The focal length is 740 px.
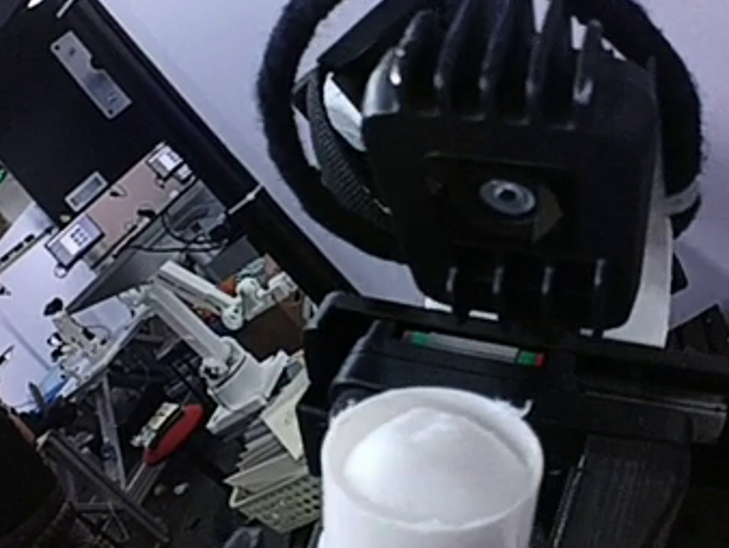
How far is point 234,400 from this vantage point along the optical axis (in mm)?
1285

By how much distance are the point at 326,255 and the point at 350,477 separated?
2.147 feet

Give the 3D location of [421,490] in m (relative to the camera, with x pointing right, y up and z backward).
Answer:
(0.005, -0.019, -0.064)

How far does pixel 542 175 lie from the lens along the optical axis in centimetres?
8.4

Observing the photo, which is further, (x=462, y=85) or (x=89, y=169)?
(x=89, y=169)

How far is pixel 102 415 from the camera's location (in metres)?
3.428

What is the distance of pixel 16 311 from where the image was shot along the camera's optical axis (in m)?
3.577

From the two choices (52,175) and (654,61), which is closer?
(654,61)

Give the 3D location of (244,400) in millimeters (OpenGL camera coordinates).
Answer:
(-209, -223, -1279)

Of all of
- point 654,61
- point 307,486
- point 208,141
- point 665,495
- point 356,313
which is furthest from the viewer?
point 307,486

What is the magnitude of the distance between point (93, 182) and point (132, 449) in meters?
2.871

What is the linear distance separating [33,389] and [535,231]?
373.8cm

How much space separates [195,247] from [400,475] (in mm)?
895

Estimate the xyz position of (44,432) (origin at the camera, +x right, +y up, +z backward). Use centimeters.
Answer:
(-142.6, -73.6, -307.0)

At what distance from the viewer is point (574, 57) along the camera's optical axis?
0.079 metres

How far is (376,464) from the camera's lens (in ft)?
0.216

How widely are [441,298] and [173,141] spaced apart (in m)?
0.602

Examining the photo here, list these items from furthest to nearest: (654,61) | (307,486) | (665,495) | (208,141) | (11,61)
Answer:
(307,486), (11,61), (208,141), (665,495), (654,61)

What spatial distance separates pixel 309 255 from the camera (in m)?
0.708

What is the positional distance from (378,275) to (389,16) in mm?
620

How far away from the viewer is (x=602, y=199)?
0.085 meters

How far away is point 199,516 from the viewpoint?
3.194m

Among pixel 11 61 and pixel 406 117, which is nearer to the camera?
pixel 406 117
